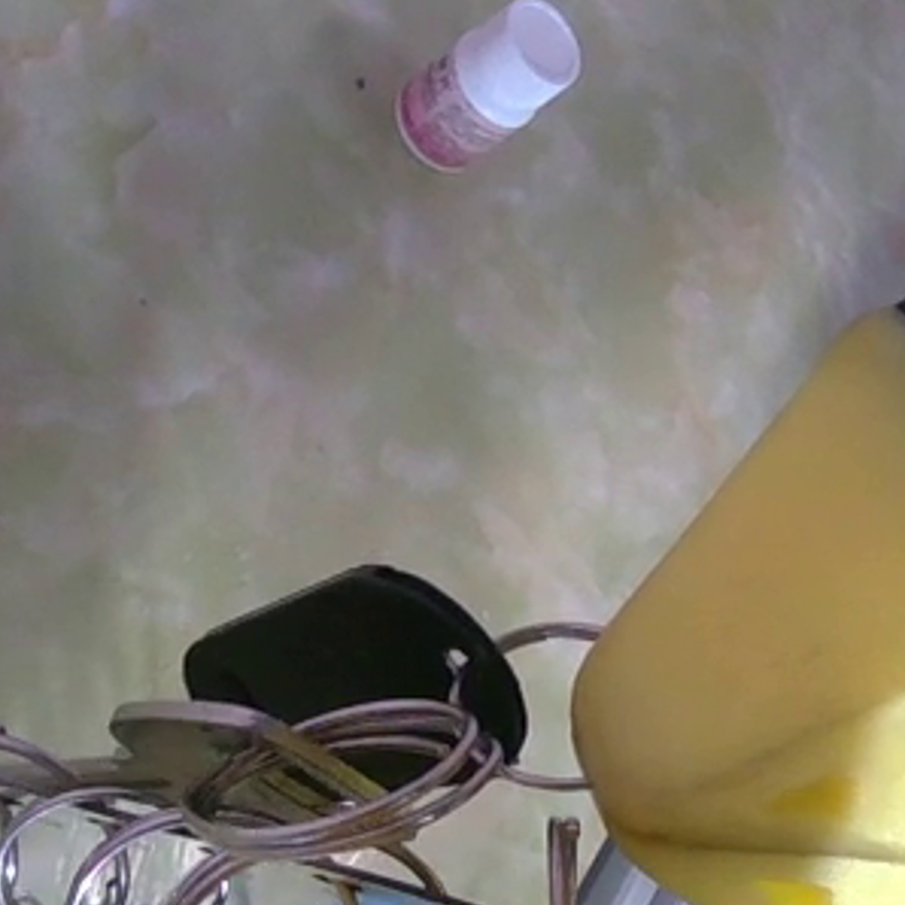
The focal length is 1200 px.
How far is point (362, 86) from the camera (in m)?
0.337
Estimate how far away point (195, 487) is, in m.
0.277
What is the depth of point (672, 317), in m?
0.405
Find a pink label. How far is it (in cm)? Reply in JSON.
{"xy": [441, 126], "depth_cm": 33.3}
